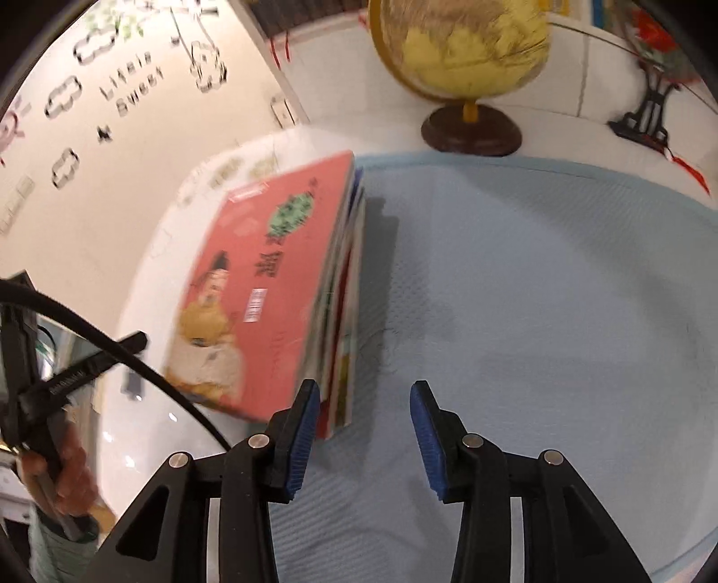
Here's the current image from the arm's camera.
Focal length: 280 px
* **point (416, 192) range from camera:** 24.2 cm
* **point (346, 248) depth beyond point (315, 282):** 3.5 cm
* **point (474, 393) range from camera:** 16.4 cm
* **point (552, 418) distance from viewpoint:** 14.0 cm
